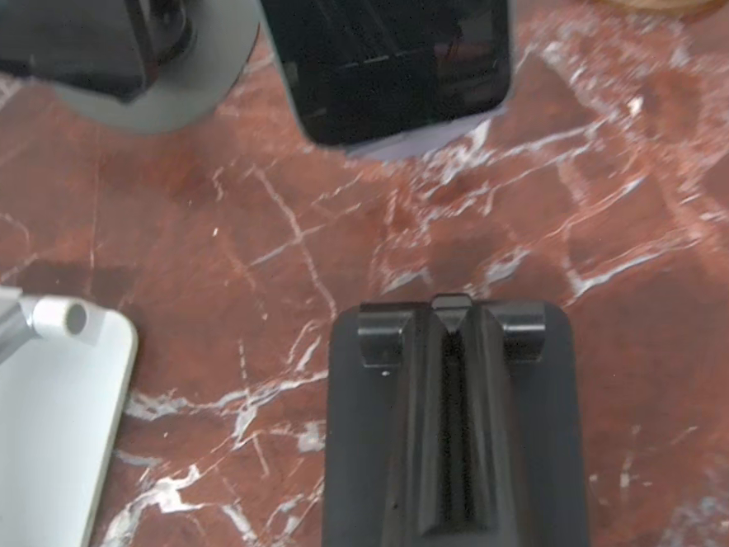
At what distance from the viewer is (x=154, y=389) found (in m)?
0.202

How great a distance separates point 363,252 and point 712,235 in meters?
0.127

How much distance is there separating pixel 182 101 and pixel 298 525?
16.0 cm

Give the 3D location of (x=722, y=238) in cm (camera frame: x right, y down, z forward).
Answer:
(13.0, -1.2, 18.3)

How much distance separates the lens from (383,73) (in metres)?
0.171

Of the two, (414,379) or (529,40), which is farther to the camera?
(529,40)

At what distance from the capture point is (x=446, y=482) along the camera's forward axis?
0.321 ft

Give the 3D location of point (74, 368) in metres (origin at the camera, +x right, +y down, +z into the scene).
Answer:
(-0.092, 0.030, 0.201)

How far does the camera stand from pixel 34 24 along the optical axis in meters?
0.194

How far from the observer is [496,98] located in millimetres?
180

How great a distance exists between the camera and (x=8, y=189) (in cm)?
24.0

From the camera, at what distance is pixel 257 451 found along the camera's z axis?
0.619 feet

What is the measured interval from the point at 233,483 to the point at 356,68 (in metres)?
0.127

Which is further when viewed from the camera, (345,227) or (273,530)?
(345,227)

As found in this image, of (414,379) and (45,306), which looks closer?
(414,379)

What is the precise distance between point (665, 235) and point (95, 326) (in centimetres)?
19.8

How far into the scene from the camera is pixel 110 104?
0.246 metres

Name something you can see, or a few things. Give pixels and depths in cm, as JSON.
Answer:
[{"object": "empty black stand", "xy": [449, 447], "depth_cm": 10.6}]
